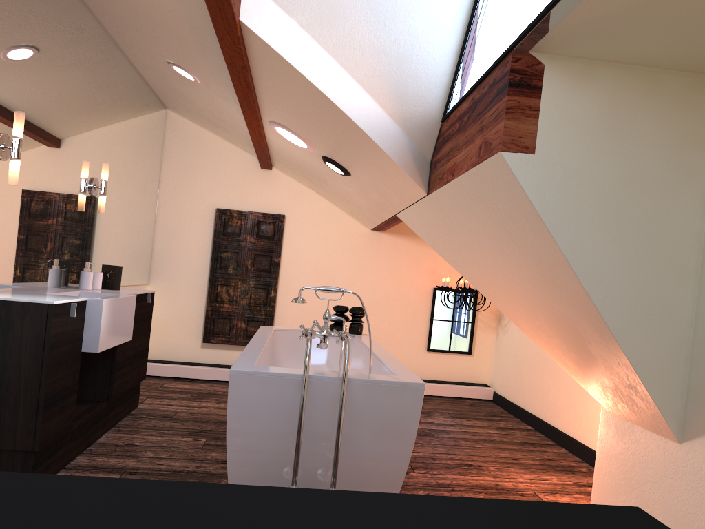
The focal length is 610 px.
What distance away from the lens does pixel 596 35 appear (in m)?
2.00

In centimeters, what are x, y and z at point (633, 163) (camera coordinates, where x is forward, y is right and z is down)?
(221, 102, -45)

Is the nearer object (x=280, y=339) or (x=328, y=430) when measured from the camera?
(x=328, y=430)

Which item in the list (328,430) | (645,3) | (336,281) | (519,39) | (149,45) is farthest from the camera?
(336,281)

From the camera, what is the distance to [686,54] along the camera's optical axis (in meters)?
2.08

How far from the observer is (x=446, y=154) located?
9.95 feet

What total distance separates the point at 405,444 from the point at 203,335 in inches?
141

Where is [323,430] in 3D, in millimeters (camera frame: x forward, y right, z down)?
(2542, -119, 591)

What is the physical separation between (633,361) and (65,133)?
3129 mm

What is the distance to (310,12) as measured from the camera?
2700 mm

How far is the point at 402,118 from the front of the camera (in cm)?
315

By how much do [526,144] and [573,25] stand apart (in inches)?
16.0

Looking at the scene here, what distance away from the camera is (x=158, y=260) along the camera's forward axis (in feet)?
18.9

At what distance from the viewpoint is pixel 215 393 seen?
16.8 feet

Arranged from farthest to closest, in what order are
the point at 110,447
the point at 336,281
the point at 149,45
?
the point at 336,281, the point at 149,45, the point at 110,447

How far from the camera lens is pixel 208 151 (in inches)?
229

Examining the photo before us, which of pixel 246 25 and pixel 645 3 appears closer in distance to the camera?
pixel 645 3

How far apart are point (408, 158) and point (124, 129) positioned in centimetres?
242

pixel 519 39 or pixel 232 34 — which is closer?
pixel 519 39

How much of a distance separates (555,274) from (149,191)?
407cm

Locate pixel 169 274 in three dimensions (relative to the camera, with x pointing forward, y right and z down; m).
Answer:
(5.78, -1.73, -0.14)

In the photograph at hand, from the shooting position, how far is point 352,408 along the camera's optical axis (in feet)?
8.26

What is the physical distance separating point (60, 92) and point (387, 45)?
182 centimetres
